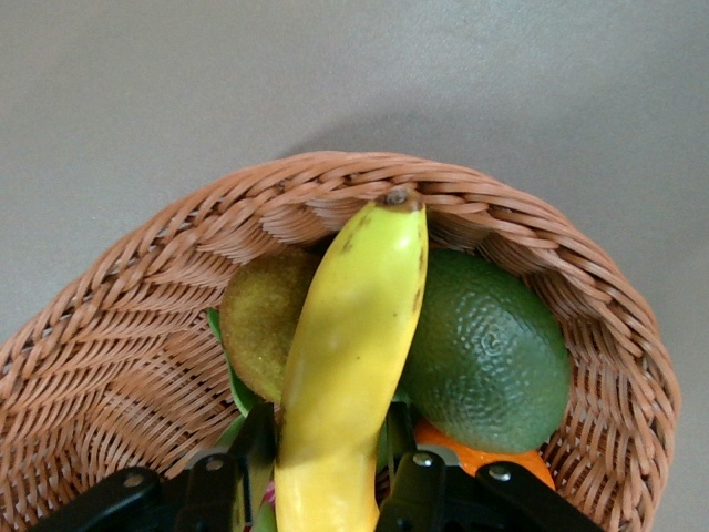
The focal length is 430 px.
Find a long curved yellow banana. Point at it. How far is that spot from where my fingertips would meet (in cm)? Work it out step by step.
Where the fingertips would meet: at (329, 423), depth ≈ 16.4 cm
Long curved yellow banana: at (358, 320), depth ≈ 12.5 cm
Forward = object depth - fingertip depth = 12.5 - 16.4 = -3.9 cm
Right of the fingertips ≈ 1.1 cm
Down from the fingertips ≈ -4.4 cm
Distance = sqrt(forward^2 + right^2 + down^2) = sqrt((-3.9)^2 + 1.1^2 + (-4.4)^2) = 6.0 cm
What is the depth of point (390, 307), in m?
0.124
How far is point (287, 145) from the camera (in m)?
0.200
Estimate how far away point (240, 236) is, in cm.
15.7
